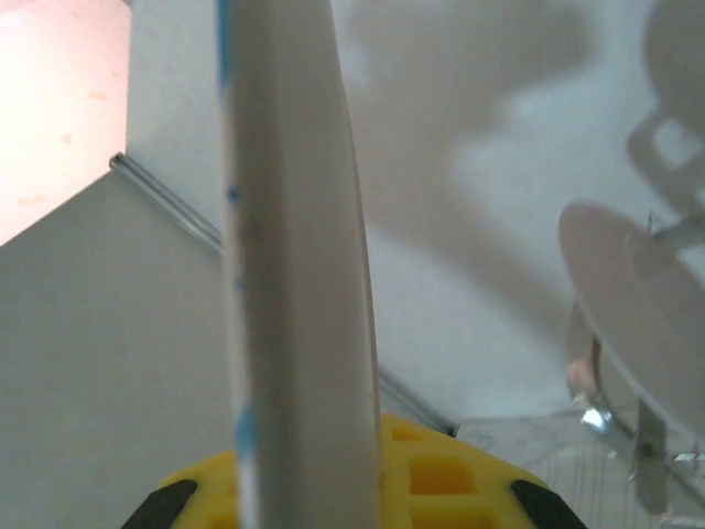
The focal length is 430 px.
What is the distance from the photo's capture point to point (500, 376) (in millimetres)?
797

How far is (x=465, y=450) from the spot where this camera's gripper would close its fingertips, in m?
0.027

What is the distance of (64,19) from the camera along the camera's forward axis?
1.876 m

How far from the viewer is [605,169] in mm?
431

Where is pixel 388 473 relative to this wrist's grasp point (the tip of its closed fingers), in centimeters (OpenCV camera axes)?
(0.5, -0.5, -2.7)

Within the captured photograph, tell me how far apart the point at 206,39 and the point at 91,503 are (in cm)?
69.5

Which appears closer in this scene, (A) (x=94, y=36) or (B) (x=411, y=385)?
(B) (x=411, y=385)

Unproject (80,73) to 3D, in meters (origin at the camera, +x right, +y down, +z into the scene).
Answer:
(-1.165, -0.837, 1.844)

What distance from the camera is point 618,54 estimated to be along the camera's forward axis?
0.356 metres

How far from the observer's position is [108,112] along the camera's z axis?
1.853m

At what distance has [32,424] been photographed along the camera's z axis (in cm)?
65.5

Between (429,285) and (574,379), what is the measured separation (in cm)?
41.9

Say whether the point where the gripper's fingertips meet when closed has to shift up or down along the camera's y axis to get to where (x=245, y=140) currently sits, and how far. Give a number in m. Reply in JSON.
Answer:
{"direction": "up", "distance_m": 0.051}

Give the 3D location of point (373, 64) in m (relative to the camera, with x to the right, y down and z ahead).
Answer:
(0.023, -0.216, 0.458)

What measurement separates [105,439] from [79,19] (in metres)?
2.010

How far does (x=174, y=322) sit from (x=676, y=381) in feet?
2.567

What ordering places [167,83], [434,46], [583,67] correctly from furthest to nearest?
[167,83]
[434,46]
[583,67]

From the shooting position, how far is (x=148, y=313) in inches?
31.64

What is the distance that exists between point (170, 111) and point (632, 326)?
0.681m

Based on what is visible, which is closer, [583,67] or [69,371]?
[583,67]

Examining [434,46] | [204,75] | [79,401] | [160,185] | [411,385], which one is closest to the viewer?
[434,46]

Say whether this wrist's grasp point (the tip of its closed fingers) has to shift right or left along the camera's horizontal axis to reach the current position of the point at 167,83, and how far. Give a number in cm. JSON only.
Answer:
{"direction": "left", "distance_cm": 27.0}

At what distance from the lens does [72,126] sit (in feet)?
5.777

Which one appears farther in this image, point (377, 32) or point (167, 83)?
point (167, 83)

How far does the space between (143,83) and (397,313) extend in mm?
560

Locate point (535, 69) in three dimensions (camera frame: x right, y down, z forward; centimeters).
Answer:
(16.7, -18.0, 39.1)

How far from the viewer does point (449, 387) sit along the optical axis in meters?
0.921
